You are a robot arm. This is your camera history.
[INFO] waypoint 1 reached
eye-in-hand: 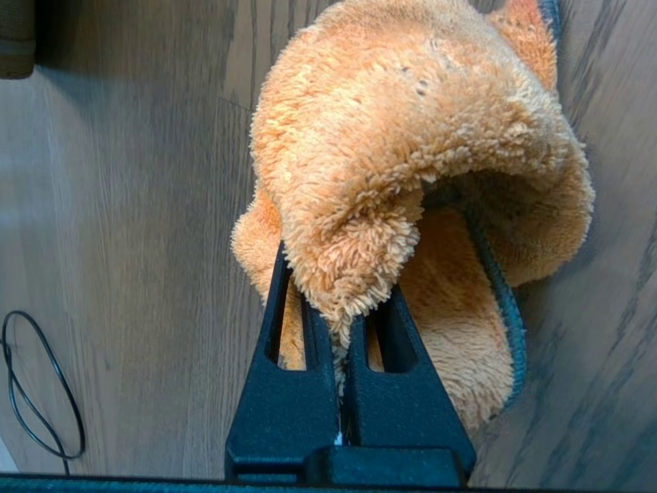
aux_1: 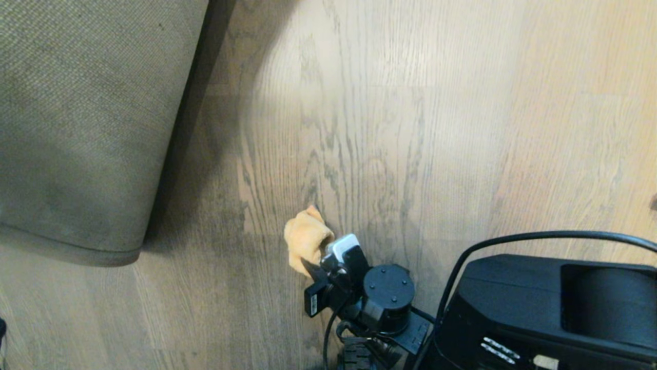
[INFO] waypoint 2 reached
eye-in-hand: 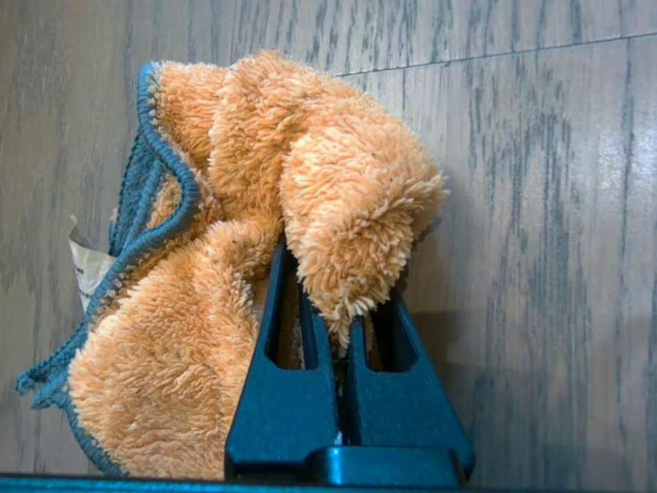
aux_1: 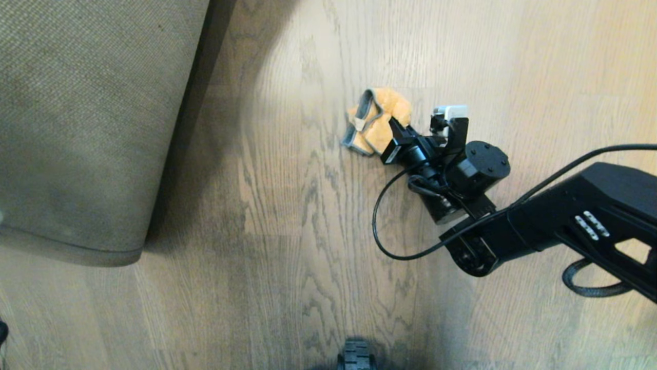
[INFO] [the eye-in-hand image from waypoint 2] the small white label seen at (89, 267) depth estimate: 0.169 metres
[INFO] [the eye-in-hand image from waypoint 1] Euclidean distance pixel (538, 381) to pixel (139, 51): 0.298 metres
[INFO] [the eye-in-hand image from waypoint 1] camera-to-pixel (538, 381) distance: 0.191 metres
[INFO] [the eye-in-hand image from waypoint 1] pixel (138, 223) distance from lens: 0.342 metres
